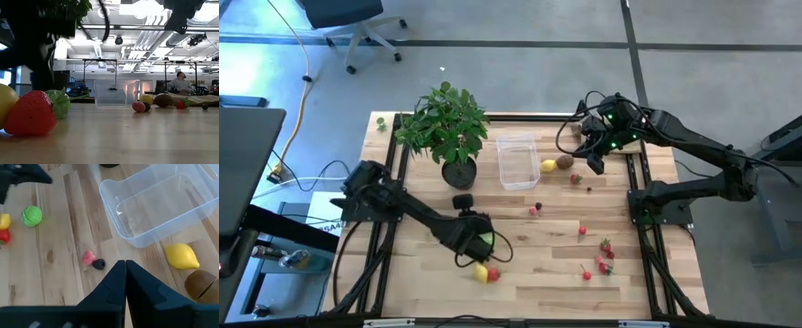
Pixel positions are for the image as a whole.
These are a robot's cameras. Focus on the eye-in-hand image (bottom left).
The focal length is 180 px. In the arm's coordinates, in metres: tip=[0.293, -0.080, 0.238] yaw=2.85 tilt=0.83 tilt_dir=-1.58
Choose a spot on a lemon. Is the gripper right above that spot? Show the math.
Lemon: at (182, 256)
Spot straight below the gripper: (155, 301)
Error right in the image ≈ 0.054 m
Error up in the image ≈ 0.070 m
Image right, in the arm's axes = (cos(yaw), sin(yaw)) = (cos(2.85), sin(2.85)) = (-0.958, 0.287)
Image up, in the arm's axes = (-sin(yaw), cos(yaw)) = (-0.287, -0.958)
Move = error right * image right + error up * image up = 0.054 * (-0.958, 0.287) + 0.070 * (-0.287, -0.958) = (-0.072, -0.052) m
Target = tip + move = (0.293, -0.080) + (-0.072, -0.052) = (0.221, -0.132) m
Length of the move = sqrt((-0.072)^2 + (-0.052)^2) = 0.089 m
Lined up (within 0.02 m)? 0.089 >= 0.02, so no
